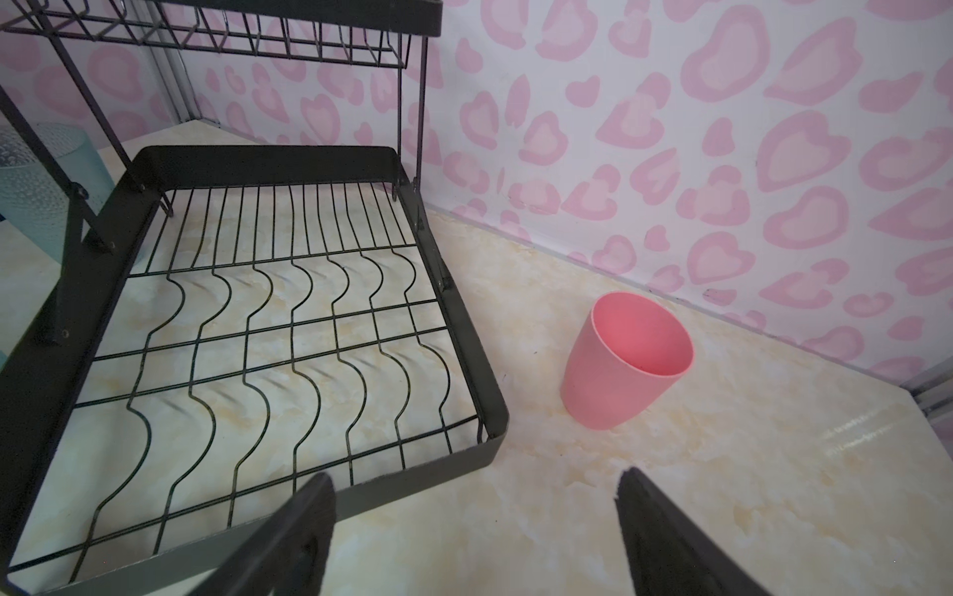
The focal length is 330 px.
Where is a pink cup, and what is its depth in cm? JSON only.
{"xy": [633, 350], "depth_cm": 30.4}
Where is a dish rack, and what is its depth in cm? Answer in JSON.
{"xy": [249, 344], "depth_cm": 28.2}
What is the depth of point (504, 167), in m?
0.470
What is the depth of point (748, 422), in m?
0.340
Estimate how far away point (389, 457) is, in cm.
25.2
